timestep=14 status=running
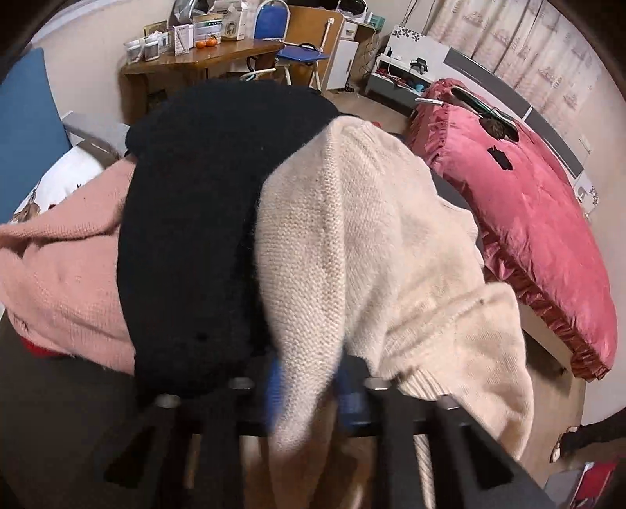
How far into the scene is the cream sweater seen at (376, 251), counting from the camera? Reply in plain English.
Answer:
Estimated at 113 millimetres.
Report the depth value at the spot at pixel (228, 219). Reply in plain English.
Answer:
About 147 millimetres.
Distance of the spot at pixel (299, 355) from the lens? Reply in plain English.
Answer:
90 millimetres or so.
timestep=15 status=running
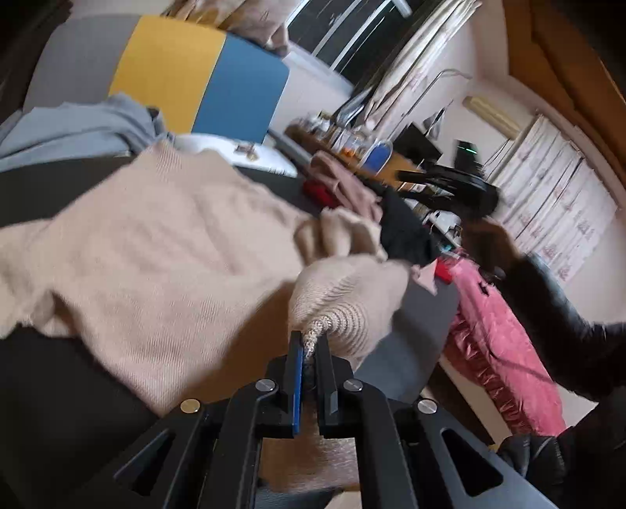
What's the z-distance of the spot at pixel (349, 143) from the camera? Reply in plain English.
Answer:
1394 millimetres, roughly.
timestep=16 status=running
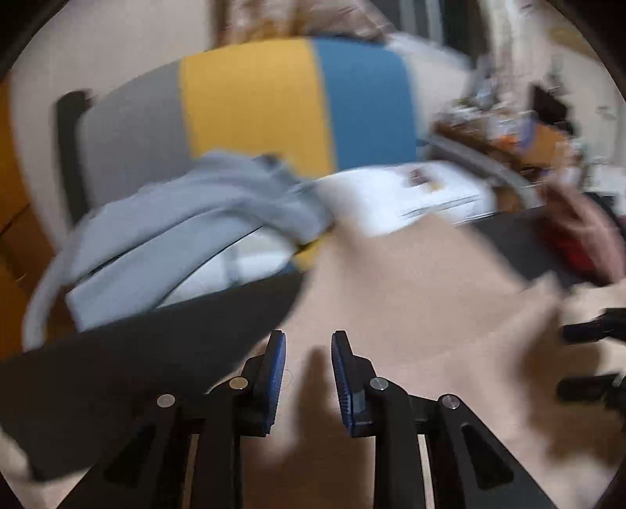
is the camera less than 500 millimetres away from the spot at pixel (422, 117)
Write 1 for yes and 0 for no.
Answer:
0
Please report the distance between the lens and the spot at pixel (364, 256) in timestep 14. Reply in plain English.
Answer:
Depth: 112 millimetres.
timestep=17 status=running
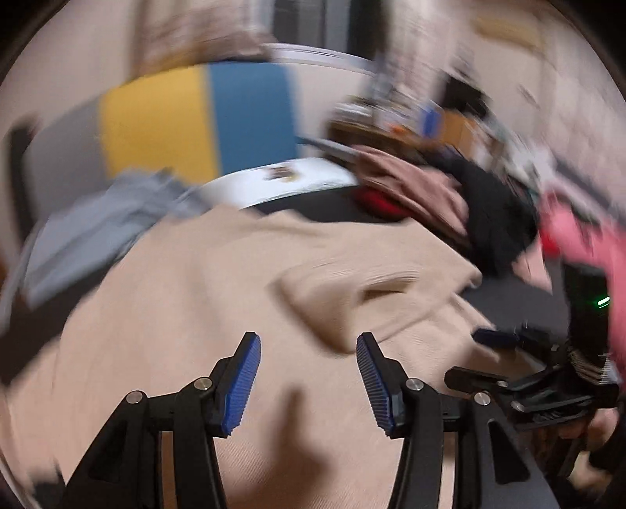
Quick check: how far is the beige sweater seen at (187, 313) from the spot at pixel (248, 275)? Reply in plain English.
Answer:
Best guess: 78 millimetres.
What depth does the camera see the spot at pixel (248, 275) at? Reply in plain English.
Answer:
Approximately 258 millimetres.
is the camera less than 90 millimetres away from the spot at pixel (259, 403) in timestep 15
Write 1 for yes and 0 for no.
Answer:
1
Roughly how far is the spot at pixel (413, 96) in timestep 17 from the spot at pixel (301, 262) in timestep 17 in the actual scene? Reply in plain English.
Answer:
Somewhere around 1590 millimetres.
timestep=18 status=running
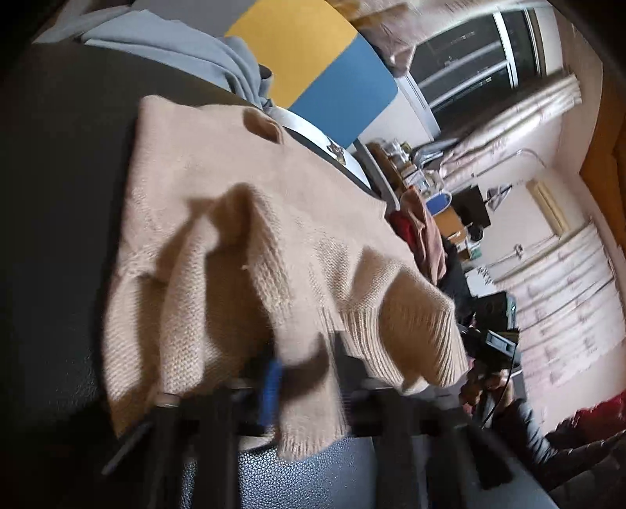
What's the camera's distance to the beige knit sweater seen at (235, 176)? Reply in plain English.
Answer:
The depth is 152 millimetres.
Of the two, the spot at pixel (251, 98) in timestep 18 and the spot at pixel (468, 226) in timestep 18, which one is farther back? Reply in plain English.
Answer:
The spot at pixel (468, 226) in timestep 18, by depth.
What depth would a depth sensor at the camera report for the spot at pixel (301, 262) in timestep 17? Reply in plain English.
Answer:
Its depth is about 275 millimetres.
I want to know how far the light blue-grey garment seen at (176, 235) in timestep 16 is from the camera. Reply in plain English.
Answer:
The camera is 364 millimetres from the light blue-grey garment seen at (176, 235) in timestep 16.
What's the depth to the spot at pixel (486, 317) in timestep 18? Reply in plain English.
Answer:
It's roughly 311 millimetres from the lens.
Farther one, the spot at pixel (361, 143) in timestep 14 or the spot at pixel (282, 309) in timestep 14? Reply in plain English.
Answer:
The spot at pixel (361, 143) in timestep 14 is further away.
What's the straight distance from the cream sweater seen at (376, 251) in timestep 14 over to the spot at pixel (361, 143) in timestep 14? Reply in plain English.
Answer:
69 millimetres
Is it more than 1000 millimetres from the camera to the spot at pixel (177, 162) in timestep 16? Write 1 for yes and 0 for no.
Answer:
0
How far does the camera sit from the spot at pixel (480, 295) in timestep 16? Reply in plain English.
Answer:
165 millimetres from the camera.
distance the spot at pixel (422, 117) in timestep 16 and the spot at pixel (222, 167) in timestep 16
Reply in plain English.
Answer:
~1014 millimetres
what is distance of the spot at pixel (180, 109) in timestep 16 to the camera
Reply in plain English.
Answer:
Estimated at 449 millimetres.
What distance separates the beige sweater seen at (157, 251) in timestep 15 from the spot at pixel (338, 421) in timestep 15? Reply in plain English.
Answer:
About 244 millimetres, straight-line.
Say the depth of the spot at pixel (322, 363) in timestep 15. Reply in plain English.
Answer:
About 98 millimetres from the camera.
